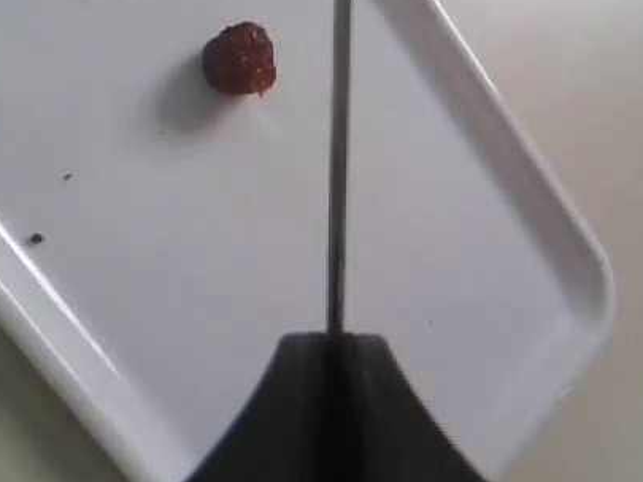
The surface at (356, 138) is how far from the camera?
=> 11.3 inches
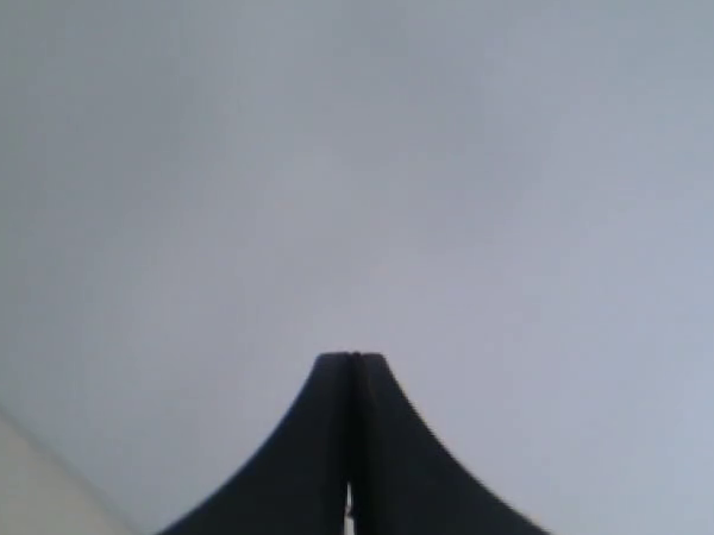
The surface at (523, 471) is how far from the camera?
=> 22.7 inches
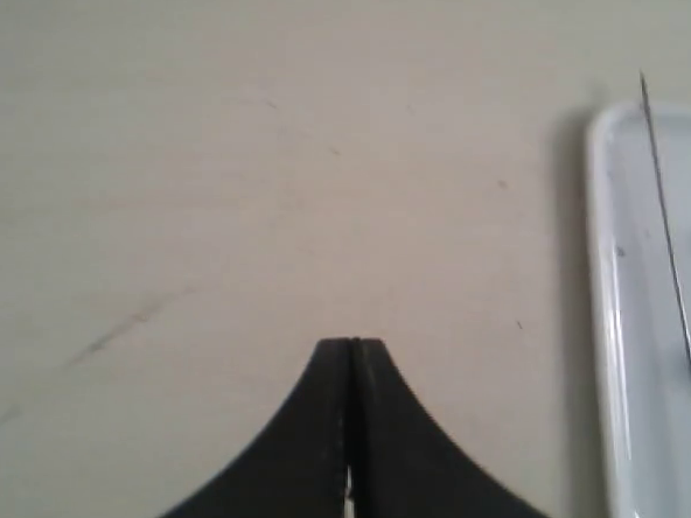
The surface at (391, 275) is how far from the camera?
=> 11.8 inches
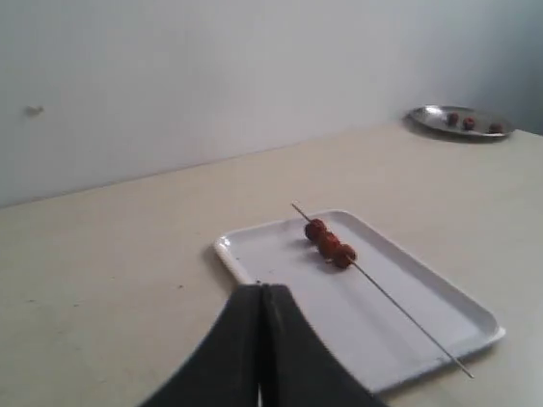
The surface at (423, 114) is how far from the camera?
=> 39.2 inches
